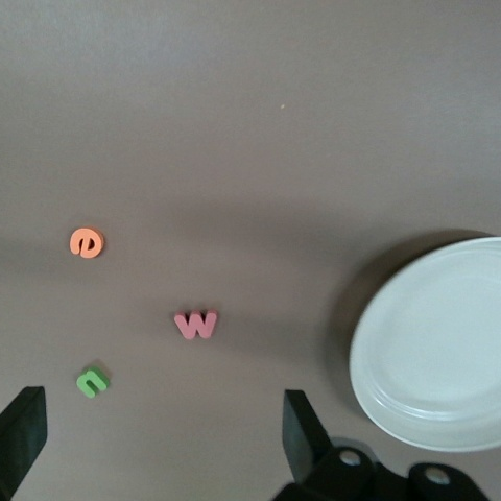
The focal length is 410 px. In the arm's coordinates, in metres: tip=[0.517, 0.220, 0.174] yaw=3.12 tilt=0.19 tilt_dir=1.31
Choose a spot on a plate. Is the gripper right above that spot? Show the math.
Plate: pixel (438, 350)
Spot straight below the gripper: (189, 260)
Error right in the image ≈ 0.215 m
Error up in the image ≈ -0.079 m
Image right, in the arm's axes = (cos(yaw), sin(yaw)) = (cos(3.12), sin(3.12)) = (-1.000, 0.022)
Image up, in the arm's axes = (-sin(yaw), cos(yaw)) = (-0.022, -1.000)
Move = error right * image right + error up * image up = 0.215 * (-1.000, 0.022) + (-0.079) * (-0.022, -1.000) = (-0.213, 0.084) m
Goal = tip + move = (0.517, 0.220) + (-0.213, 0.084) = (0.304, 0.304) m
Length of the move = sqrt((-0.213)^2 + 0.084^2) = 0.229 m
Lined up (within 0.02 m)? 0.229 >= 0.02, so no
